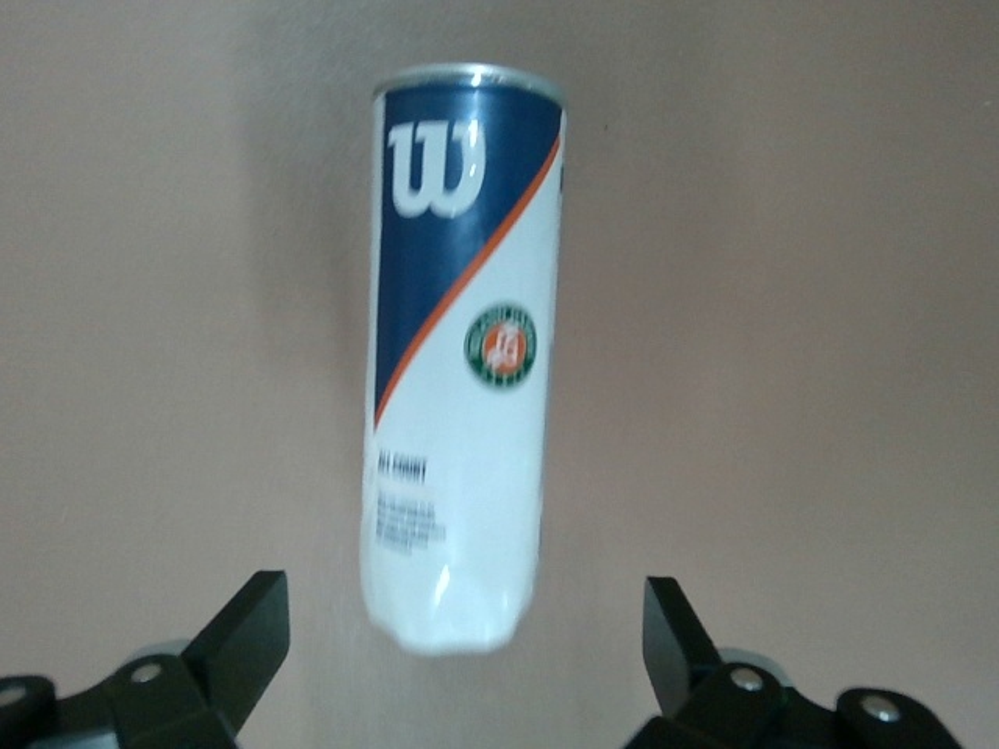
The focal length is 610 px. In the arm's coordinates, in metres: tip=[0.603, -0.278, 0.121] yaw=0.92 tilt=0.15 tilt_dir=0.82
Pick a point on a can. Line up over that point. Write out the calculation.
Can: at (470, 136)
Where the gripper would land: (453, 539)
Offset right in the picture ≈ 0.010 m
Offset up in the picture ≈ 0.139 m
Picture right, in the arm's axes = (cos(yaw), sin(yaw)) = (cos(0.92), sin(0.92)) = (0.606, 0.796)
Picture up, in the arm's axes = (-sin(yaw), cos(yaw)) = (-0.796, 0.606)
Move = offset right × picture right + offset up × picture up = 0.010 × (0.606, 0.796) + 0.139 × (-0.796, 0.606) = (-0.105, 0.092) m
Goal = tip + move = (0.603, -0.278) + (-0.105, 0.092) = (0.498, -0.186) m
Length of the move = √((-0.105)² + 0.092²) = 0.140 m
Lined up before the move (within 0.02 m)? 0.140 ≥ 0.02, so no
